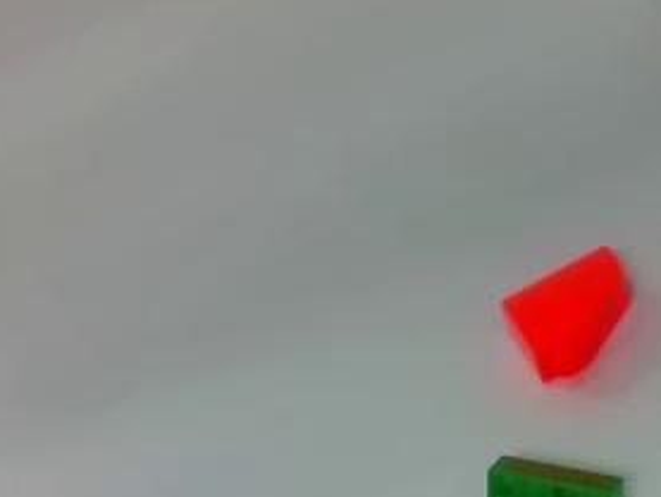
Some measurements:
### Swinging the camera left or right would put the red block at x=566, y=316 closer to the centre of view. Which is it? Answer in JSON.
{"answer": "right"}

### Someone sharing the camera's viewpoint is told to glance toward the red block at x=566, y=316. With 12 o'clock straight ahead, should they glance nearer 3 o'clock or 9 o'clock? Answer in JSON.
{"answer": "3 o'clock"}

